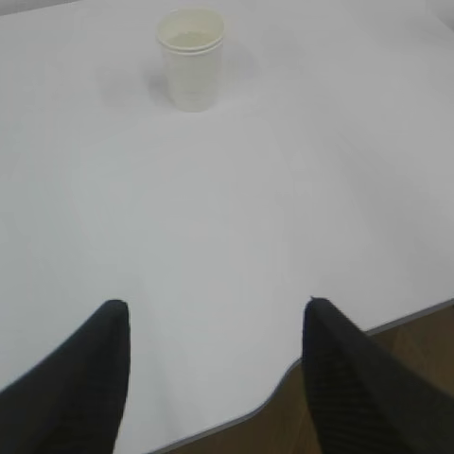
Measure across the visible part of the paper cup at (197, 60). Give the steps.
Real span ≈ 5.6 cm
Edge pixels: (164, 60), (220, 60)
Span in the image = 220 - 164 = 56 px
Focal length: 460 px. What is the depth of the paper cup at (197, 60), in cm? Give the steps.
Distance = focal length × real span / span in the image = 460 × 5.6 / 56 = 46.0 cm
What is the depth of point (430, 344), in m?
1.080
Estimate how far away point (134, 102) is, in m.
0.512
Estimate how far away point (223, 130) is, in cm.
47.9
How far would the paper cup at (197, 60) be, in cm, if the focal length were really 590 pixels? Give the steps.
Distance = focal length × real span / span in the image = 590 × 5.6 / 56 = 59.0 cm
